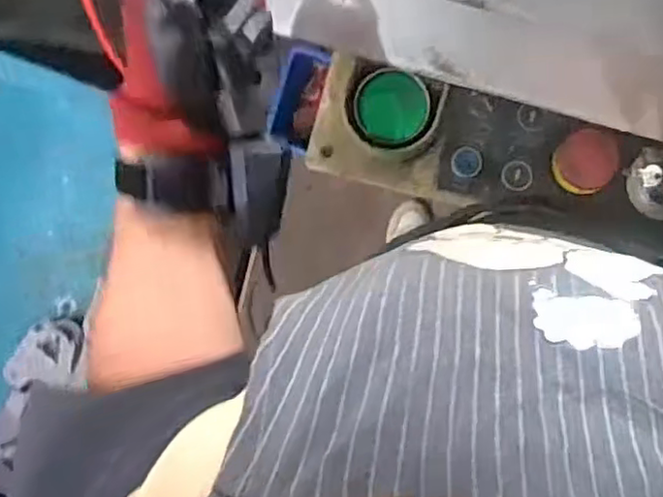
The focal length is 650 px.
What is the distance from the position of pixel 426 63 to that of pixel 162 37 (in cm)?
25.0

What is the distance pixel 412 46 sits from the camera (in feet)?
1.824

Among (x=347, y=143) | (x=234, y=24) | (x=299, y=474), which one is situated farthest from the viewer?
(x=347, y=143)

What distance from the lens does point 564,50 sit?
533 millimetres

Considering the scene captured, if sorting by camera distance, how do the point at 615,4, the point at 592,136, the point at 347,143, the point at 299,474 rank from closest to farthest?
the point at 299,474 → the point at 615,4 → the point at 592,136 → the point at 347,143

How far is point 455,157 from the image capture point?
24.65 inches

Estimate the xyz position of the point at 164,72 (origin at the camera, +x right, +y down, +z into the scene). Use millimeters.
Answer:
(-90, -98, 390)

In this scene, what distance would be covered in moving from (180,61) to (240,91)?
38mm

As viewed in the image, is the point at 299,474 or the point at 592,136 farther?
the point at 592,136

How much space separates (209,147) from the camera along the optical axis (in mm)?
412

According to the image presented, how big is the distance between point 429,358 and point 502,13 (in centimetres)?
37.1

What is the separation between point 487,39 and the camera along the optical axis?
542 mm

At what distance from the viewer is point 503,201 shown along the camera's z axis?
62.6 centimetres

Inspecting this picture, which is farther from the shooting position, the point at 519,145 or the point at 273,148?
the point at 519,145

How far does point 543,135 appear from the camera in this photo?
1.997 ft

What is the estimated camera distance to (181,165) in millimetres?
413

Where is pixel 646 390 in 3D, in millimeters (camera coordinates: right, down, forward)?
(131, 60, 252)

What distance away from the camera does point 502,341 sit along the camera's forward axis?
28.0 centimetres

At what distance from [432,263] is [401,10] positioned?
31.0 centimetres

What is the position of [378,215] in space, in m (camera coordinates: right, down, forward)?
(0.101, -0.068, 1.346)

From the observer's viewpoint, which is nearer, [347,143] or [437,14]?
[437,14]

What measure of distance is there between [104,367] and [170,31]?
0.195 m

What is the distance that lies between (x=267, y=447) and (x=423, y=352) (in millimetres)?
75
